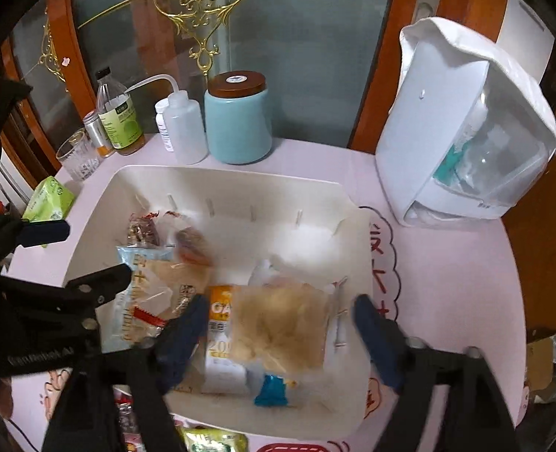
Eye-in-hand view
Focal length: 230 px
Operator: Which is the far one, point (179,304) or point (338,248)?
Robot: It's point (338,248).
Operator: Tell me if point (149,191) is farther away than point (224,140). (yes/no)
Robot: no
Operator: Which object has the greater depth, point (295,202) or point (352,366)?
Robot: Probably point (295,202).
Operator: Tell me the distance from the viewpoint to point (205,66). Give it in cm.
Robot: It's about 32.4 centimeters away.
Operator: Give me the direct distance from point (224,140) to point (352,366). Give it in cm.
Robot: roughly 33.8 centimeters
Operator: how far away is point (149,191) from point (205,66)
Give it in cm.
Robot: They're about 25.2 centimeters apart.
